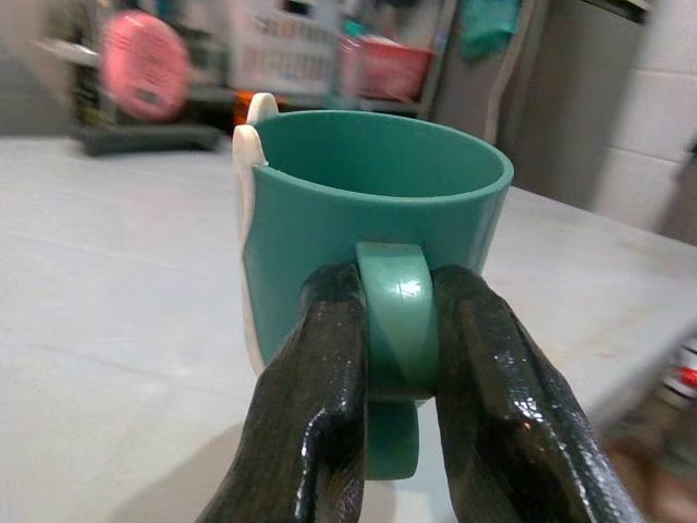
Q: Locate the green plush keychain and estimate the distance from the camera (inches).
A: No green plush keychain visible
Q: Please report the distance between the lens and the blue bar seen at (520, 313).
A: Blue bar not visible
Q: Distance from camera to pixel (83, 469) minus distance to pixel (382, 452): what is it?
A: About 4.8 inches
